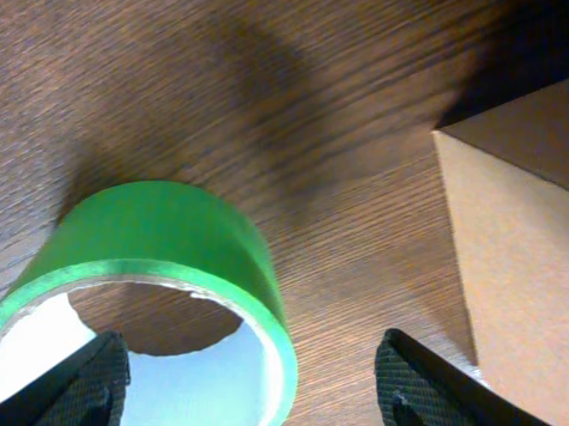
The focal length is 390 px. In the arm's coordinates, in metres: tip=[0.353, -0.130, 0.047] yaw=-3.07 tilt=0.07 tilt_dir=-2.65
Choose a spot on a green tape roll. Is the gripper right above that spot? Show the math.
Green tape roll: pixel (161, 272)
Going straight down, the gripper lands at: (252, 326)
Gap right in the picture ≈ -0.023 m
Gap up in the picture ≈ 0.018 m
Picture right, in the arm's axes = (cos(yaw), sin(yaw)) = (cos(-3.07), sin(-3.07)) = (-0.997, -0.072)
Picture up, in the arm's axes = (-sin(yaw), cos(yaw)) = (0.072, -0.997)
Move = gap right × picture right + gap up × picture up = -0.023 × (-0.997, -0.072) + 0.018 × (0.072, -0.997) = (0.024, -0.016) m
Goal = tip + move = (0.353, -0.130) + (0.024, -0.016) = (0.377, -0.146) m
Length of the move = √(0.024² + (-0.016)²) = 0.029 m
Lined up (within 0.02 m)? 0.029 ≥ 0.02, so no
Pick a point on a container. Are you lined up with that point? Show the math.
Container: pixel (543, 224)
Going straight down, the gripper lands at: (252, 326)
Gap right in the picture ≈ 0.067 m
Gap up in the picture ≈ 0.031 m
Picture right, in the arm's axes = (cos(yaw), sin(yaw)) = (cos(-3.07), sin(-3.07)) = (-0.997, -0.072)
Picture up, in the arm's axes = (-sin(yaw), cos(yaw)) = (0.072, -0.997)
Move = gap right × picture right + gap up × picture up = 0.067 × (-0.997, -0.072) + 0.031 × (0.072, -0.997) = (-0.065, -0.036) m
Goal = tip + move = (0.353, -0.130) + (-0.065, -0.036) = (0.288, -0.166) m
Length of the move = √((-0.065)² + (-0.036)²) = 0.074 m
Lined up (within 0.02 m)? 0.074 ≥ 0.02, so no
